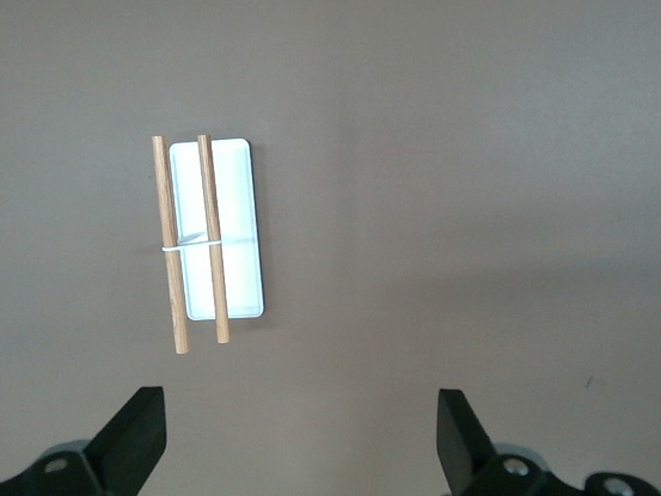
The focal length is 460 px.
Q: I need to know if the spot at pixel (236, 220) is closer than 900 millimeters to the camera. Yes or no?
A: yes
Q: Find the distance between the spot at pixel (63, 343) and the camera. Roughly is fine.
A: 66 centimeters
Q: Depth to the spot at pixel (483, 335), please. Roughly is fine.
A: 64 centimeters
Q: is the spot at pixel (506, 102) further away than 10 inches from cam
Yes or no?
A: yes
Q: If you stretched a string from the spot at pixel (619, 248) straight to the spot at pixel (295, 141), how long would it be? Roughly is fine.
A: 46 centimeters
